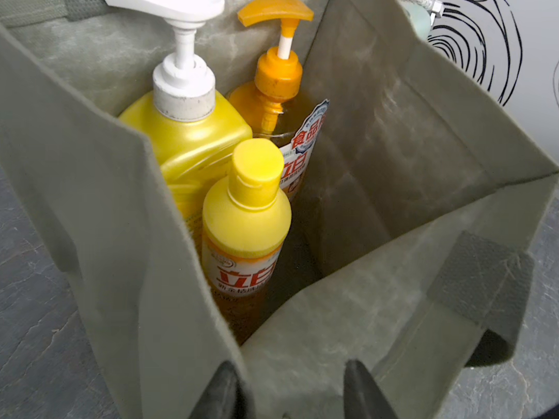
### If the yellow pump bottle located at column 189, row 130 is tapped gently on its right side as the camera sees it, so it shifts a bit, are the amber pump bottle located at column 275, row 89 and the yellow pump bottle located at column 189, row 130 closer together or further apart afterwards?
further apart

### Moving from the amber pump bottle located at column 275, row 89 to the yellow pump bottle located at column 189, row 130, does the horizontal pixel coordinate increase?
no

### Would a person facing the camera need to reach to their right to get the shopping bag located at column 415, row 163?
no

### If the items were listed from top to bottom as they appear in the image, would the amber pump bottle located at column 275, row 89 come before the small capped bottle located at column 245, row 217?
yes

